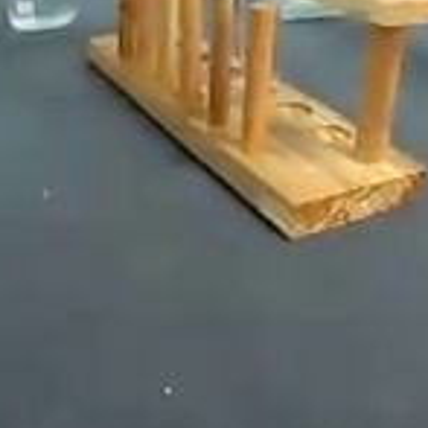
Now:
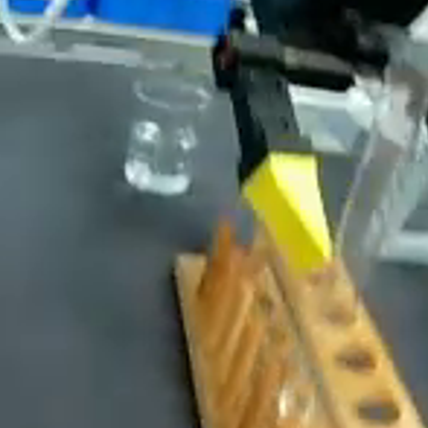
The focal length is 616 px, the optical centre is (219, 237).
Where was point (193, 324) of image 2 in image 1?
[126, 75]
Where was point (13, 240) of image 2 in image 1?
out of view
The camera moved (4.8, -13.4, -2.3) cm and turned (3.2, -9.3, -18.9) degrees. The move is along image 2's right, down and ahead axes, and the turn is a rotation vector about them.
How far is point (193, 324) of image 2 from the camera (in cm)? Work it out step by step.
In image 1: (126, 75)
Lens distortion: too large to triangulate
Depth by eye ~ 37.4 cm
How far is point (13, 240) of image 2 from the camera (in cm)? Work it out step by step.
In image 1: out of view, so can't triangulate
Depth by eye ~ 42.6 cm
